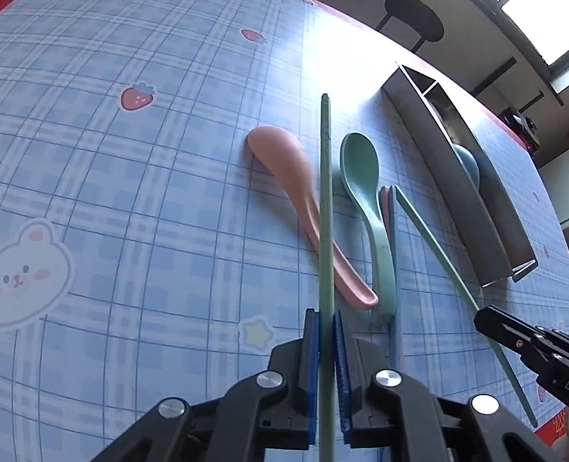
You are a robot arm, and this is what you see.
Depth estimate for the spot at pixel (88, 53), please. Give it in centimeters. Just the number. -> 18.7
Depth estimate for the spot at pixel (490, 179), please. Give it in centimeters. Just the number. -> 31.5
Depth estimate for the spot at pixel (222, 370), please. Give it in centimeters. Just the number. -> 14.3
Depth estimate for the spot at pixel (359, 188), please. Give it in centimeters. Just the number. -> 22.7
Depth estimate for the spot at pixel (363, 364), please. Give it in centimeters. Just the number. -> 8.2
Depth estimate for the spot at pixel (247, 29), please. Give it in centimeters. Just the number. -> 28.6
